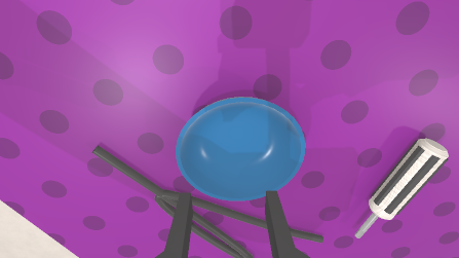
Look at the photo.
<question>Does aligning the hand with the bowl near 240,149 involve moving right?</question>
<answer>yes</answer>
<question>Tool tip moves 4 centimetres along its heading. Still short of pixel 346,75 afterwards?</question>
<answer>yes</answer>
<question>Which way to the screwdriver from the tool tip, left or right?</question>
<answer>right</answer>
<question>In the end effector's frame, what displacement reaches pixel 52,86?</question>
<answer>left by 11.8 centimetres, up by 4.2 centimetres, forward by 6.2 centimetres</answer>
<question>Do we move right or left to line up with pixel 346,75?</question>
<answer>right</answer>
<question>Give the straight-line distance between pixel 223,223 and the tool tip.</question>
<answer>roughly 12.1 centimetres</answer>
